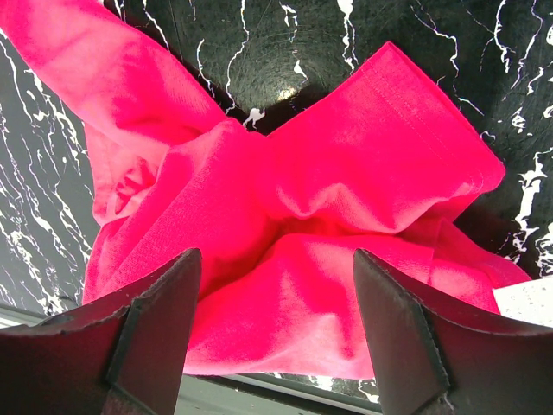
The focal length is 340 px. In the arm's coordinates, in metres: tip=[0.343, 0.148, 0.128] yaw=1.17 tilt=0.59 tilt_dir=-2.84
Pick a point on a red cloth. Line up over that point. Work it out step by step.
Red cloth: pixel (373, 170)
Going straight down, the gripper lands at: (320, 200)
Offset right in the picture ≈ 0.026 m
Offset up in the picture ≈ 0.014 m
Picture right, in the arm's axes = (cos(yaw), sin(yaw)) = (cos(1.17), sin(1.17)) = (0.390, 0.921)
Picture up, in the arm's axes = (-sin(yaw), cos(yaw)) = (-0.921, 0.390)
Move = offset right × picture right + offset up × picture up = 0.026 × (0.390, 0.921) + 0.014 × (-0.921, 0.390) = (-0.003, 0.029) m
New position = tip + move = (0.343, 0.148) + (-0.003, 0.029) = (0.340, 0.177) m
Length of the move = √((-0.003)² + 0.029²) = 0.029 m
Already lined up (within 0.02 m)? 0.029 ≥ 0.02, so no
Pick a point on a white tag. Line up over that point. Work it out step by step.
White tag: pixel (524, 302)
Going straight down, the gripper lands at: (320, 200)
Offset right in the picture ≈ 0.114 m
Offset up in the picture ≈ -0.036 m
Picture right, in the arm's axes = (cos(yaw), sin(yaw)) = (cos(1.17), sin(1.17)) = (0.390, 0.921)
Picture up, in the arm's axes = (-sin(yaw), cos(yaw)) = (-0.921, 0.390)
Move = offset right × picture right + offset up × picture up = 0.114 × (0.390, 0.921) + (-0.036) × (-0.921, 0.390) = (0.078, 0.091) m
New position = tip + move = (0.343, 0.148) + (0.078, 0.091) = (0.421, 0.239) m
Length of the move = √(0.078² + 0.091²) = 0.120 m
Already lined up (within 0.02 m)? 0.120 ≥ 0.02, so no
